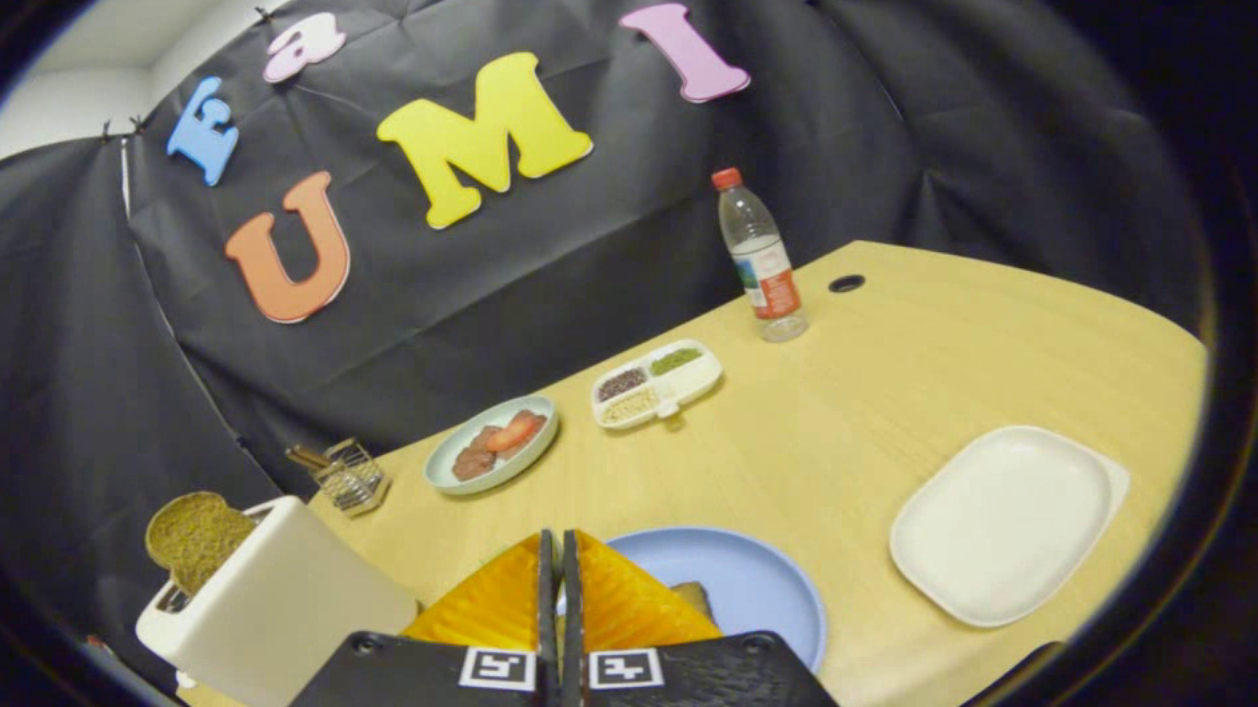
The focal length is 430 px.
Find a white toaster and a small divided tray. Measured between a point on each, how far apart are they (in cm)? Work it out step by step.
White toaster: pixel (279, 610), depth ≈ 15.0 cm
Small divided tray: pixel (654, 383), depth ≈ 52.2 cm
Offset in the image plane ≈ 29.4 cm
Depth offset = 52.2 − 15.0 = 37.2 cm
Distance = √(offset in the image plane² + depth offset²) = √(29.4² + 37.2²) = 47.4 cm
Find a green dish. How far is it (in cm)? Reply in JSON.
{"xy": [491, 446], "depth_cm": 53.8}
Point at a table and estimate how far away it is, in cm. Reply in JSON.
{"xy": [845, 416], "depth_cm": 30.4}
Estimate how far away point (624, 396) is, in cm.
52.4
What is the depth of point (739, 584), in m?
0.192
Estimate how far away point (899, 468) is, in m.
0.219
